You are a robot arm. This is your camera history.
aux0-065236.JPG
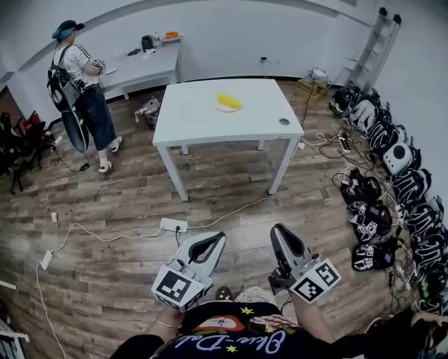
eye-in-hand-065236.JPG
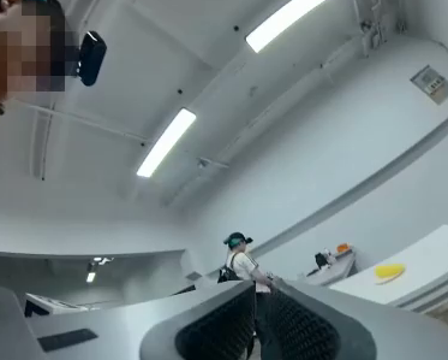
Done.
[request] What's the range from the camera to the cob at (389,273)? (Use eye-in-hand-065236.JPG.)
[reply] 0.53 meters
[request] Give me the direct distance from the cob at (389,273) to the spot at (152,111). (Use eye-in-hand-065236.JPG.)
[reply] 2.96 meters
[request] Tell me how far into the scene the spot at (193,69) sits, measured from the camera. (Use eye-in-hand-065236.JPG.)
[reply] 2.18 meters
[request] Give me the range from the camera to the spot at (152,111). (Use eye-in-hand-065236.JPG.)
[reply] 2.49 meters
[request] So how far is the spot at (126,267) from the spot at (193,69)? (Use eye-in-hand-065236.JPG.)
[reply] 6.99 meters
